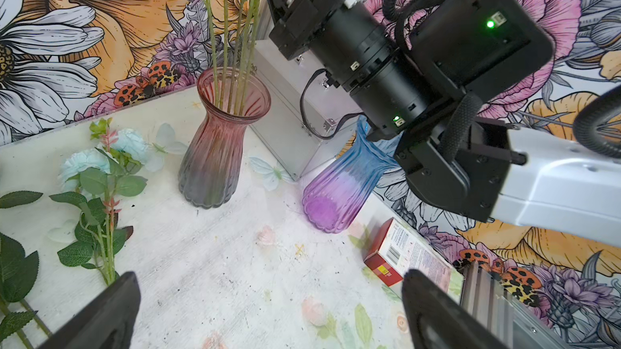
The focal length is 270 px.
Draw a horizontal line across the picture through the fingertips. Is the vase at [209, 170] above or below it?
above
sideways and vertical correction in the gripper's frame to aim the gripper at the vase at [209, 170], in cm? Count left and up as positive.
+9.9, -14.1
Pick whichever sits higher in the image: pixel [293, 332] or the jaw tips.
the jaw tips
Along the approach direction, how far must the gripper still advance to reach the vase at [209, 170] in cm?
28.1
